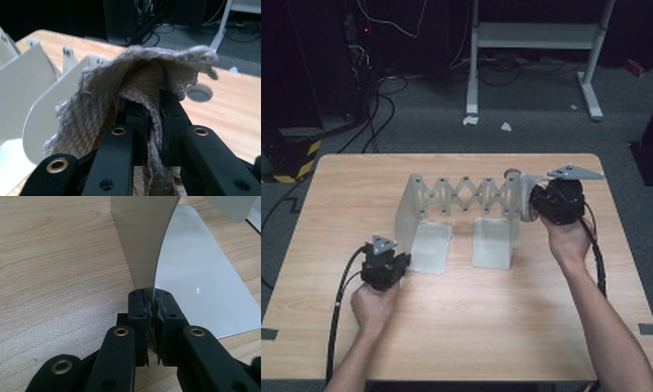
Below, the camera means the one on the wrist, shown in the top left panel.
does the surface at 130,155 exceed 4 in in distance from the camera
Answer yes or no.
No.
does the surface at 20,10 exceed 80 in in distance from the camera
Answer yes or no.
No.
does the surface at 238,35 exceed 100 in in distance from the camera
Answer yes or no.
No.
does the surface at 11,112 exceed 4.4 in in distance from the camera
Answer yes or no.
Yes.
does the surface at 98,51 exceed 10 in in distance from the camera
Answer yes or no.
Yes.
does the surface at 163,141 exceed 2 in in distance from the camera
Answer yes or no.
Yes.
